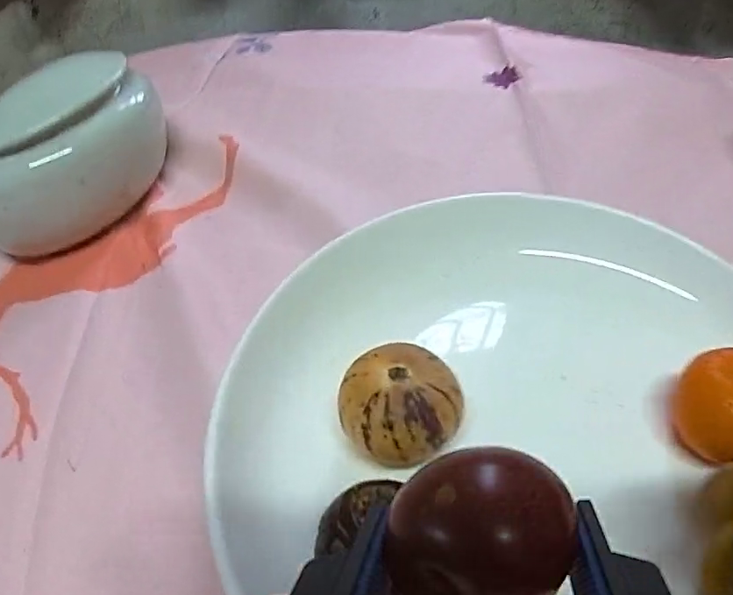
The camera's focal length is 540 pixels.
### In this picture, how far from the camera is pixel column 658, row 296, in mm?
About 230mm

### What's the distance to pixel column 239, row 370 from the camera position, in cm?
About 18.6cm

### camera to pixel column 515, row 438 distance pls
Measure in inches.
About 7.6in

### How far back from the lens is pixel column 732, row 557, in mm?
About 123mm

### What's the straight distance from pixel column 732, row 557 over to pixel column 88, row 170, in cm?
About 33.7cm

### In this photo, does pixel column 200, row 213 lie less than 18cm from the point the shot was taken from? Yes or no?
No

